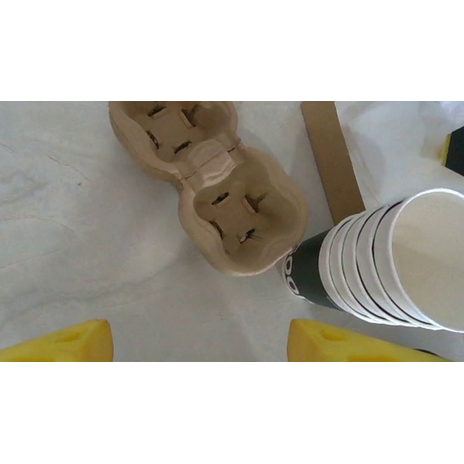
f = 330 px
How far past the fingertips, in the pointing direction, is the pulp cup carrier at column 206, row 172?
About 22 centimetres

